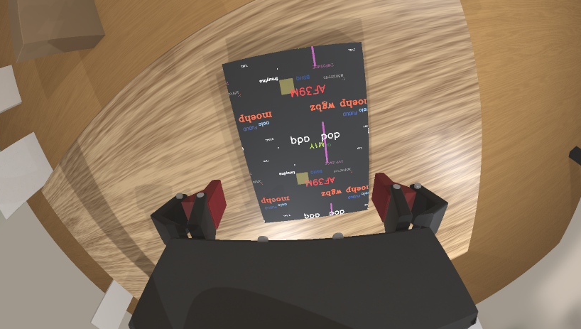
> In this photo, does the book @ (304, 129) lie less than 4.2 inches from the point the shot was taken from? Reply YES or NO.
NO
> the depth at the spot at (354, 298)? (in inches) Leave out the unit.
2.5
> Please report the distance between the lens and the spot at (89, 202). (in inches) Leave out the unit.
12.7
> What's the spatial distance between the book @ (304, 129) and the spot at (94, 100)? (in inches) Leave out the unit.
66.5
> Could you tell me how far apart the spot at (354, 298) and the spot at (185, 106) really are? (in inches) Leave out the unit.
10.0
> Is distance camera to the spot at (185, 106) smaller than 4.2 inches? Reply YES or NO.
NO
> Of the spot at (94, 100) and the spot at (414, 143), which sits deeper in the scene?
spot at (94, 100)
